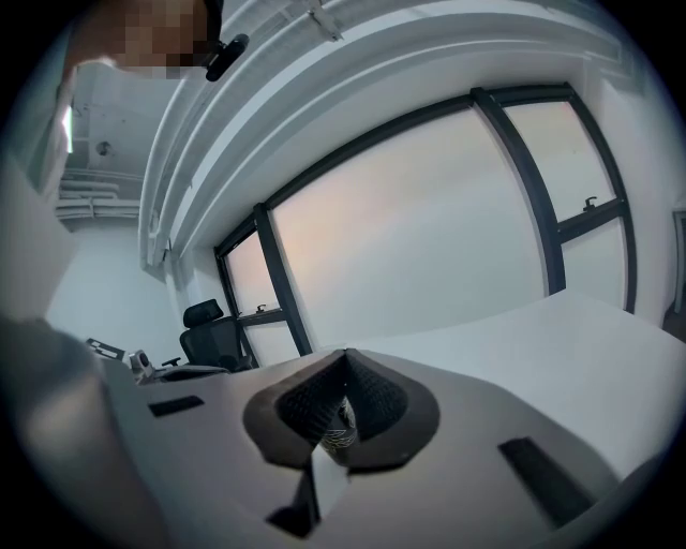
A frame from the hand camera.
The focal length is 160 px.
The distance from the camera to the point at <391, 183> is 93.5 centimeters.
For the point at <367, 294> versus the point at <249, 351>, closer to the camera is the point at <367, 294>.
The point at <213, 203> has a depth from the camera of 116.2 centimeters.
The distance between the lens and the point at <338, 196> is 108.5 centimeters.
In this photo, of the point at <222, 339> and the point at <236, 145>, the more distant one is the point at <222, 339>.
